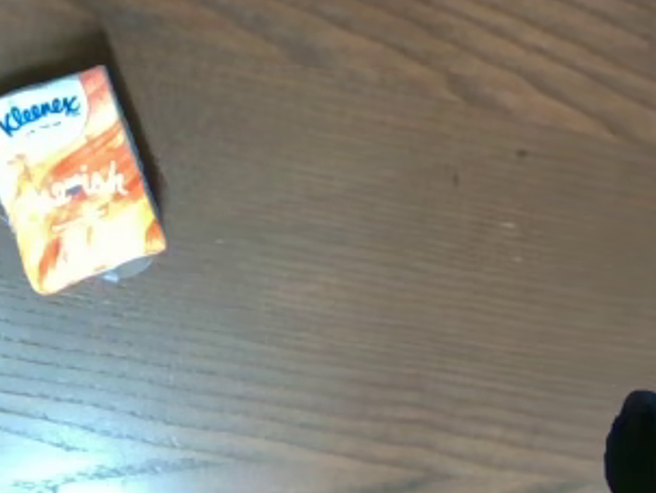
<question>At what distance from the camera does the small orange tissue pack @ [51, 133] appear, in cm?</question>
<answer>Roughly 25.6 cm.</answer>
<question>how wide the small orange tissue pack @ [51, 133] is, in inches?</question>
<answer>That'd be about 2.0 in.</answer>
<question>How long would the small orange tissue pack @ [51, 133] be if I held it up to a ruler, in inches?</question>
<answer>Probably 2.8 in.</answer>
